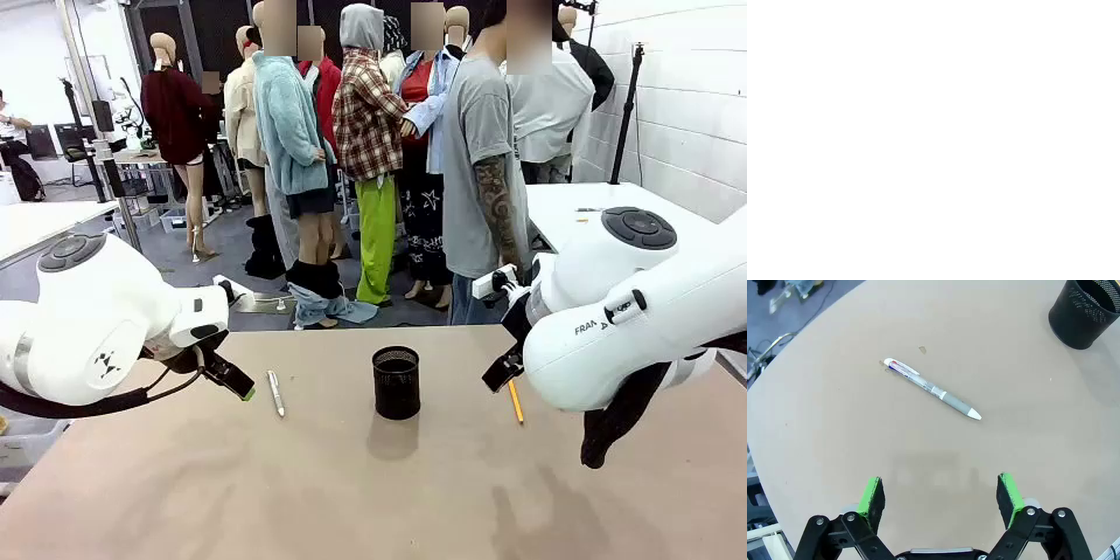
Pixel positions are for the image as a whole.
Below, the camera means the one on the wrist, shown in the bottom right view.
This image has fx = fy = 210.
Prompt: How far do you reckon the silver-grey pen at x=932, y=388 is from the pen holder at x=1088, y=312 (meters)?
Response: approx. 0.207 meters

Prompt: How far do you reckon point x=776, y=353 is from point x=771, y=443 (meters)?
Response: approx. 1.599 meters

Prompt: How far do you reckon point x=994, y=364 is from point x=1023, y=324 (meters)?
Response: approx. 0.076 meters

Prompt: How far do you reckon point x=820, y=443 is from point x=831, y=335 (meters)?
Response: approx. 0.167 meters

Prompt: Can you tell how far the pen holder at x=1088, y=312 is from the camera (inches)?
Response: approx. 6.4 inches

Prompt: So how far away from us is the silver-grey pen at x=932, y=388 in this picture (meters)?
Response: approx. 0.247 meters

